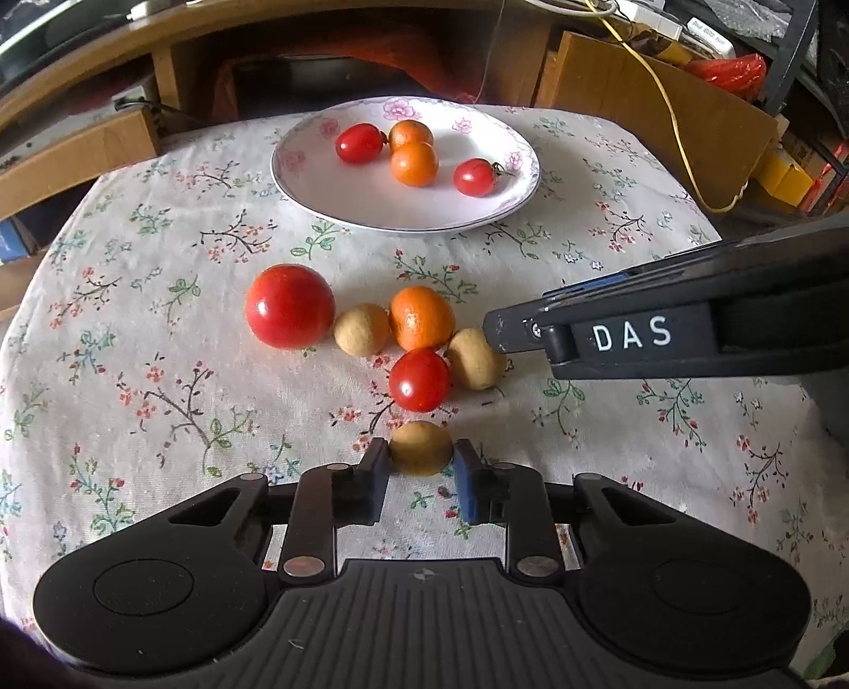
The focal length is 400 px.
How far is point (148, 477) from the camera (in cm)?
14.6
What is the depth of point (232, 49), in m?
0.315
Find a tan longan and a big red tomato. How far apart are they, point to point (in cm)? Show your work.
Tan longan: at (362, 329), depth ≈ 17.7 cm
Big red tomato: at (289, 306), depth ≈ 16.5 cm
Difference in the image plane ≈ 3.2 cm
Depth difference = 17.7 - 16.5 = 1.2 cm
Straight-line distance = √(difference in the image plane² + depth difference²) = √(3.2² + 1.2²) = 3.4 cm
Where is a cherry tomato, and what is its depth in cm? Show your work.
Pixel: (419, 379)
Edge pixels: (397, 405), (443, 358)
Size in the image = √((443 - 397)² + (405 - 358)²) = 66 px
Actual size ≈ 2.8 cm
Depth = focal length × actual size / size in the image = 400 × 2.8 / 66 = 17.0 cm
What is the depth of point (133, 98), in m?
0.253
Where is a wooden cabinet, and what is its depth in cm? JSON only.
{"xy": [653, 122], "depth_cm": 36.6}
